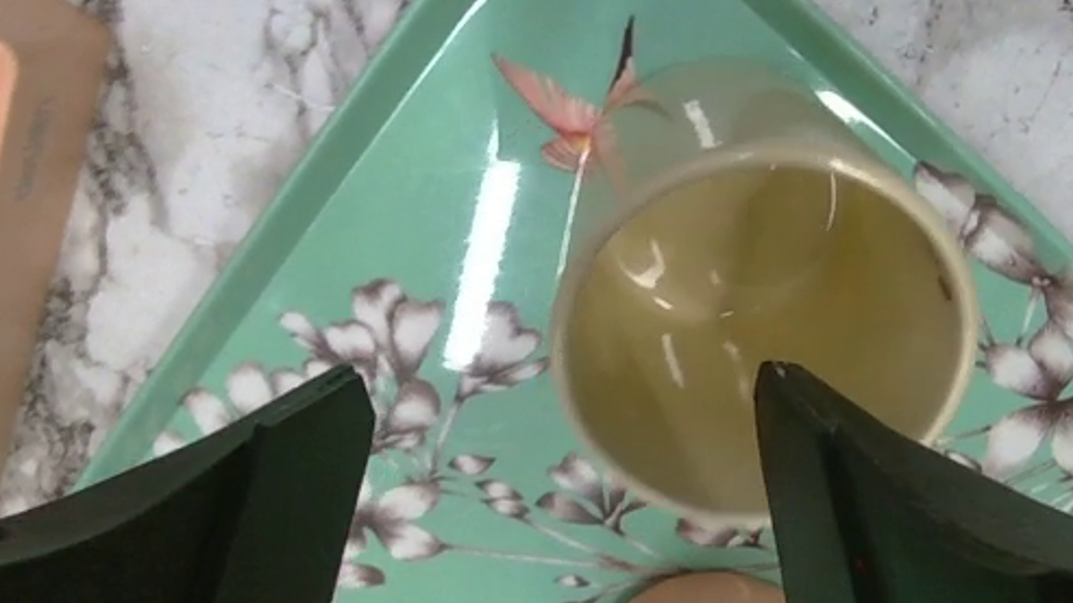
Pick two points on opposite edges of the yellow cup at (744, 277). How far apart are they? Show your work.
Actual size ≈ 7.3 cm
Edges: (557, 379), (912, 188)
Apparent size = √((912 - 557)² + (379 - 188)²) = 403 px
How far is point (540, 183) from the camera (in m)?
0.248
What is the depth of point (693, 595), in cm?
29.0
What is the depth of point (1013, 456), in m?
0.281
